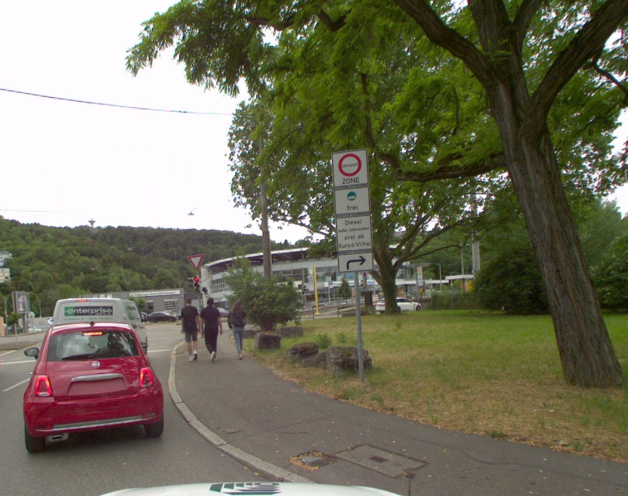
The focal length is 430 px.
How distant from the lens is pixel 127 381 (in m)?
4.54

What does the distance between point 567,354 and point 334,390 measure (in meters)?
3.27

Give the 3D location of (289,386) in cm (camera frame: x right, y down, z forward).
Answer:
(-48, 251, 762)

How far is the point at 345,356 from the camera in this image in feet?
26.2

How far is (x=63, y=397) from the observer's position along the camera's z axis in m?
4.13

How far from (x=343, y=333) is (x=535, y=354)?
8.13 m

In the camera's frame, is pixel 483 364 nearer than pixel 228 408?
No

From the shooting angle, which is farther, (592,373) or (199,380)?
(199,380)

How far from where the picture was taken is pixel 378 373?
7.58 m

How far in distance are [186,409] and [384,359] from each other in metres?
5.10

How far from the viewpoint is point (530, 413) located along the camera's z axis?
5211 millimetres

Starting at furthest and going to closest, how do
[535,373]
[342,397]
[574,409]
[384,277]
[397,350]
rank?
[384,277], [397,350], [535,373], [342,397], [574,409]

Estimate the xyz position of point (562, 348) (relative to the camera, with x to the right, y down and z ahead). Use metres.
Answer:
(3.39, 1.44, 6.51)

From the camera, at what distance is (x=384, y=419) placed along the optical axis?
531 centimetres

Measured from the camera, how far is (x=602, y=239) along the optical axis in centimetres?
4931

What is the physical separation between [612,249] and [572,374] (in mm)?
19467

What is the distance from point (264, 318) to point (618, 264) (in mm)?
15814

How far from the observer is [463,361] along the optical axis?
27.8ft

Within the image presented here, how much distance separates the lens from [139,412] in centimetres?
448

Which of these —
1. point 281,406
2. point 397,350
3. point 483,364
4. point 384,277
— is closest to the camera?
point 281,406

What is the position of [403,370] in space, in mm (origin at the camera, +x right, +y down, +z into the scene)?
(1536, 2171, 7705)

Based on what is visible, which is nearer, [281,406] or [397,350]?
[281,406]

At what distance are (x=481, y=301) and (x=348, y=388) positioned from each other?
75.8 ft
